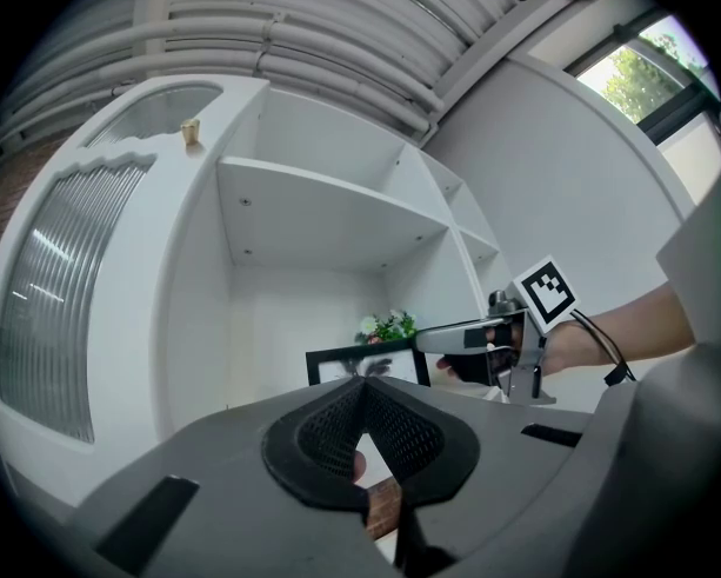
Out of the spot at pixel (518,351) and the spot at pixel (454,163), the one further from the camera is the spot at pixel (454,163).
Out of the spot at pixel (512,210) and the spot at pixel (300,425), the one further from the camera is the spot at pixel (512,210).
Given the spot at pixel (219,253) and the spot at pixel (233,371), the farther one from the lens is the spot at pixel (233,371).
